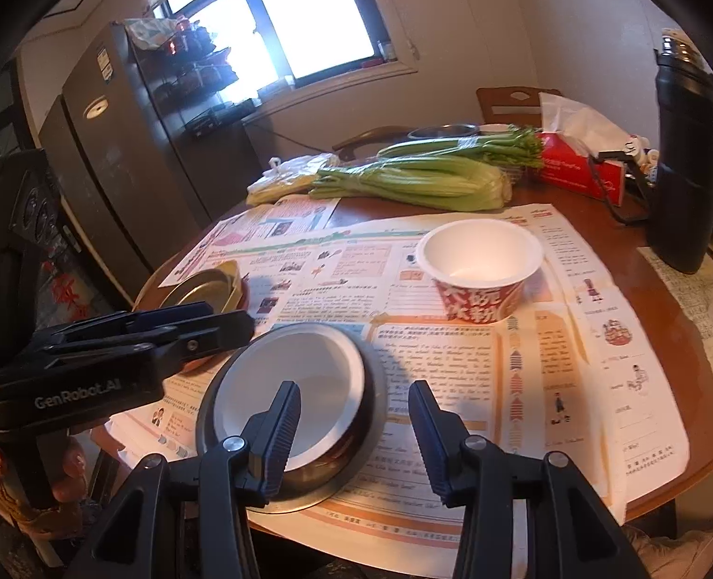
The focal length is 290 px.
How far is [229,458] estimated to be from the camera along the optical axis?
0.067m

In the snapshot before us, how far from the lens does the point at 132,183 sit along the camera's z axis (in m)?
0.865

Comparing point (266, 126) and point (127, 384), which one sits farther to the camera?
point (266, 126)

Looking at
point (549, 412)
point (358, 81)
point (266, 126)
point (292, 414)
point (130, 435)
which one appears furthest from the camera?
point (266, 126)

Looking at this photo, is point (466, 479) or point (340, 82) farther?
point (340, 82)

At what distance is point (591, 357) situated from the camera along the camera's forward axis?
16.7 centimetres

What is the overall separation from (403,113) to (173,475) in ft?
4.943

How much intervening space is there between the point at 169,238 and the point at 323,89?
100.5 cm

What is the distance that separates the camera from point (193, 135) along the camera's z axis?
91.3cm

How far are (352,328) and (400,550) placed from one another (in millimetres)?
192

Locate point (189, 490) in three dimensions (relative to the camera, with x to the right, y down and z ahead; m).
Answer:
(-0.049, 0.057, 0.058)

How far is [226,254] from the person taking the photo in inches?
19.57

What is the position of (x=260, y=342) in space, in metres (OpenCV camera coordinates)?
(-0.072, 0.039, 0.205)

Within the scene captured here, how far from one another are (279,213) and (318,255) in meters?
0.242

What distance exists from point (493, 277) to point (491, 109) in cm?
110.4

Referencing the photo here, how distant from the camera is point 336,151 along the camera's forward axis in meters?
1.384

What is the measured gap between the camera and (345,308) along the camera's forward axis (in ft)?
0.951

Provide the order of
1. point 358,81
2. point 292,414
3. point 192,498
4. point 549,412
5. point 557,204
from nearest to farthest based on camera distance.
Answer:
point 192,498 → point 292,414 → point 549,412 → point 557,204 → point 358,81

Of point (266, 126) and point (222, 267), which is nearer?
point (222, 267)

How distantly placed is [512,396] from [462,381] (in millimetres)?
40

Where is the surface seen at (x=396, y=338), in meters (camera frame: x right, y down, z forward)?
(0.034, 0.041, 0.241)

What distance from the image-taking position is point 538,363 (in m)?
0.182

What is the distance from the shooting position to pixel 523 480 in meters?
0.058
